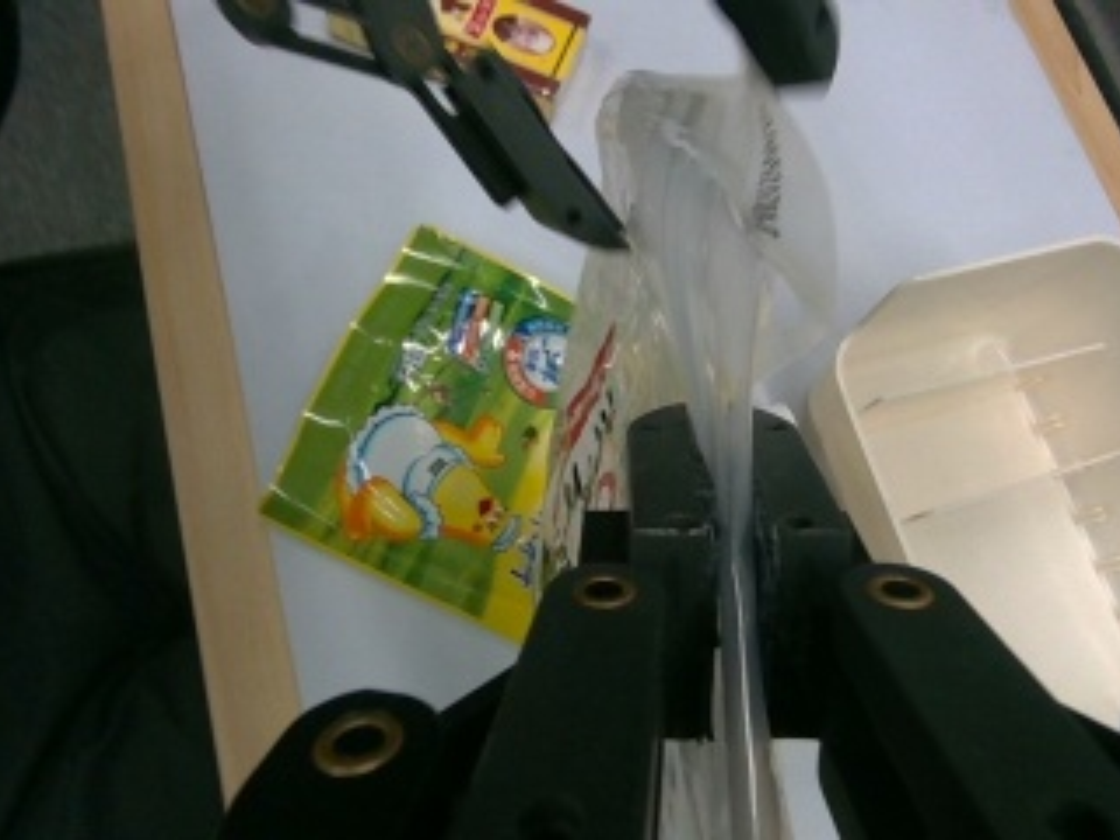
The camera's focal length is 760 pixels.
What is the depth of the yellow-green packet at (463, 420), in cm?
33.4
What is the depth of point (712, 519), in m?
0.085
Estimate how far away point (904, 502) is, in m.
0.370
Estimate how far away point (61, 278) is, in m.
0.455
